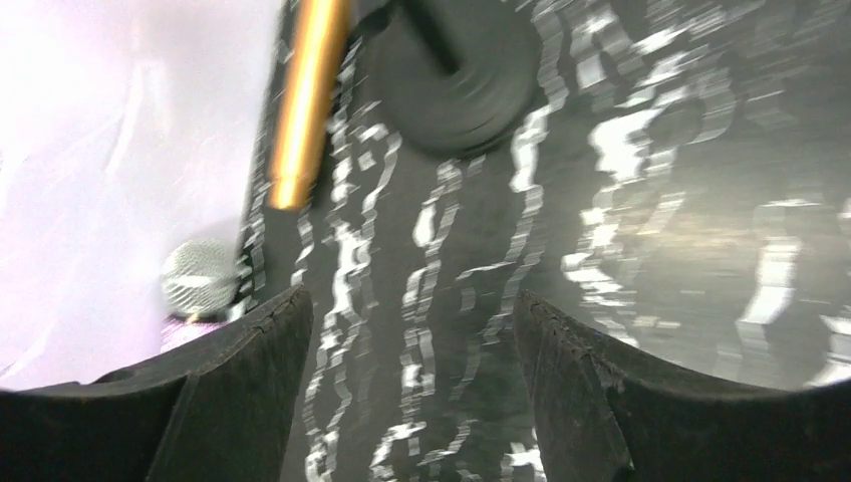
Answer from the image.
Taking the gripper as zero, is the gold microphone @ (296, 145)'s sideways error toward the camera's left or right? Left
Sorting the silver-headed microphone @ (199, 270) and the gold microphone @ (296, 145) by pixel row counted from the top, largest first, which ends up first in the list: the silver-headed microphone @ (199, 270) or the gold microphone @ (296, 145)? The silver-headed microphone
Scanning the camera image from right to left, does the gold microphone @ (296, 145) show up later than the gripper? Yes
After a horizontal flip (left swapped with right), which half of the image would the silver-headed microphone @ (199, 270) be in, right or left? Right
